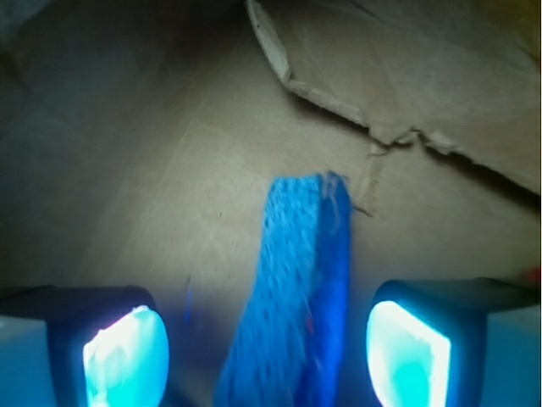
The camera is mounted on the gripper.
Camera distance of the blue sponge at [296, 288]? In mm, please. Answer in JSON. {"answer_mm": 58}
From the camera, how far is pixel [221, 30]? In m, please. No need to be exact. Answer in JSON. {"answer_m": 0.10}
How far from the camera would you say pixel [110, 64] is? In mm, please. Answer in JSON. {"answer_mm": 86}
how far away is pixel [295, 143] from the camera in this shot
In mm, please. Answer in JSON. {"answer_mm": 92}
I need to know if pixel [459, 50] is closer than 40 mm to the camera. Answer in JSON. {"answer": false}
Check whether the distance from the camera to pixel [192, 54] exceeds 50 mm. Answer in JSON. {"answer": true}
